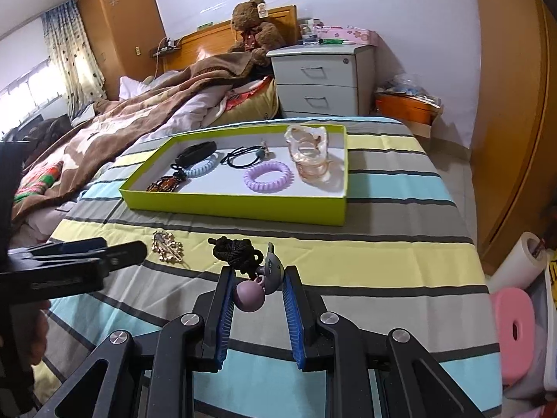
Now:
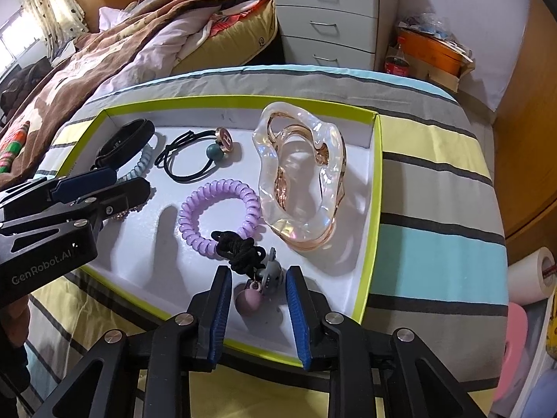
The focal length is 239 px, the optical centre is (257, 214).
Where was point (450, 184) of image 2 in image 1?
[394, 156]
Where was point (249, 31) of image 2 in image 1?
[256, 107]
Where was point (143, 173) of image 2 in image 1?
[212, 168]
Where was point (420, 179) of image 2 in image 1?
[375, 156]
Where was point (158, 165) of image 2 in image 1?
[222, 163]
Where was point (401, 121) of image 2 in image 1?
[363, 136]
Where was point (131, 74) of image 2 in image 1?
[166, 133]
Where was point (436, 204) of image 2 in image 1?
[386, 164]
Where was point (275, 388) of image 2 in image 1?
[313, 244]
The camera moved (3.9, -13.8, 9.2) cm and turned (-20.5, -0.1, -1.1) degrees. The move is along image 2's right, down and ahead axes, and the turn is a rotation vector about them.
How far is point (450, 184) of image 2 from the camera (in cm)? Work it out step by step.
Same point in image 1: (394, 156)
Lens distortion: too large to triangulate
Depth by eye ≈ 13.3 cm
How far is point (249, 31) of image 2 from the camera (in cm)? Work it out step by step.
Same point in image 1: (256, 107)
Lens distortion: too large to triangulate
Depth by eye ≈ 67.3 cm
